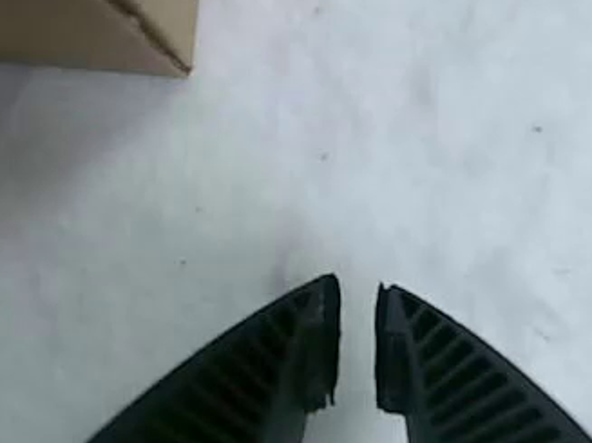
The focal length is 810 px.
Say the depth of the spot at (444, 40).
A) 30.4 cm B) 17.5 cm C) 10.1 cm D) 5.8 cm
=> B
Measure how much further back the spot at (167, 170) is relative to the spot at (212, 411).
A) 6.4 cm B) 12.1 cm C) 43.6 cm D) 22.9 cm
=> A
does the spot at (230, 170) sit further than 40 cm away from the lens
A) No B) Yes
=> A
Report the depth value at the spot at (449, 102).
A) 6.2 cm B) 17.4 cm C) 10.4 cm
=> B
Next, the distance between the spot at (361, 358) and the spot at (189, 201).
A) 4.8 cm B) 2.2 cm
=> A
